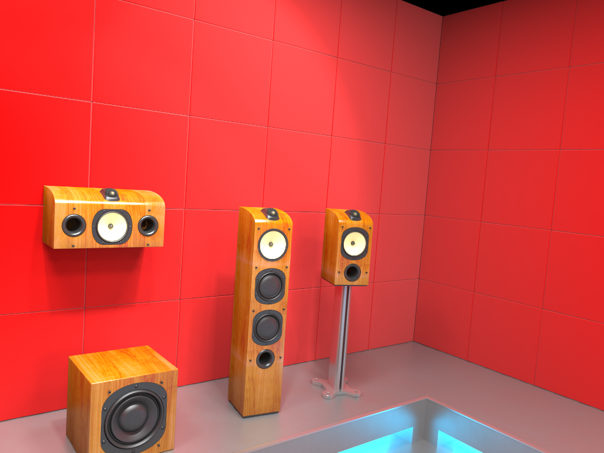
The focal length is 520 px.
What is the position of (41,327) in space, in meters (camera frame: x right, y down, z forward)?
(-1.23, 0.47, 2.46)

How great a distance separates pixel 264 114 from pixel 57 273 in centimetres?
142

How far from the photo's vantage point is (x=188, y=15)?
2.73 metres

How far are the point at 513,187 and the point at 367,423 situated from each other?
1819 mm

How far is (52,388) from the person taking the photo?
252cm

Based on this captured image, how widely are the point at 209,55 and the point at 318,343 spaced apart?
6.40 feet

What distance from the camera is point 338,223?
285 centimetres

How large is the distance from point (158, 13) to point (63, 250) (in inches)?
49.8

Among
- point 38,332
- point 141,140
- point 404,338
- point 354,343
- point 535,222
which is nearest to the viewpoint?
point 38,332

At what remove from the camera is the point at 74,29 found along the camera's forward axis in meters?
2.41

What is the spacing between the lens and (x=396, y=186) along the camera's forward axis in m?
3.82

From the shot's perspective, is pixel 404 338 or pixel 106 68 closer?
pixel 106 68

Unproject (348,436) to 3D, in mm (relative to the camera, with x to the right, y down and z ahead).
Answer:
(236, 1072, 2666)

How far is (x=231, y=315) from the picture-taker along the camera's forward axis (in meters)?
3.09

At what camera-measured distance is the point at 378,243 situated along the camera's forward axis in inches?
149

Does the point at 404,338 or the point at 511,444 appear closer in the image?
the point at 511,444

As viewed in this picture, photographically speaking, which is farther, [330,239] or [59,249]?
[330,239]

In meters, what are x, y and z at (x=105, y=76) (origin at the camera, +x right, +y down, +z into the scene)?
(-0.94, -0.72, 2.51)

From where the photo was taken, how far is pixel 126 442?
2130 mm

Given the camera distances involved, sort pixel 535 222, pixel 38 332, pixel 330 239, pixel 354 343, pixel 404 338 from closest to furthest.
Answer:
1. pixel 38 332
2. pixel 330 239
3. pixel 535 222
4. pixel 354 343
5. pixel 404 338

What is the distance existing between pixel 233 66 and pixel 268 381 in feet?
5.62

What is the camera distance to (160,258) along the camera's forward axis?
9.13ft

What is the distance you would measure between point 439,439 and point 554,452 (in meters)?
0.66
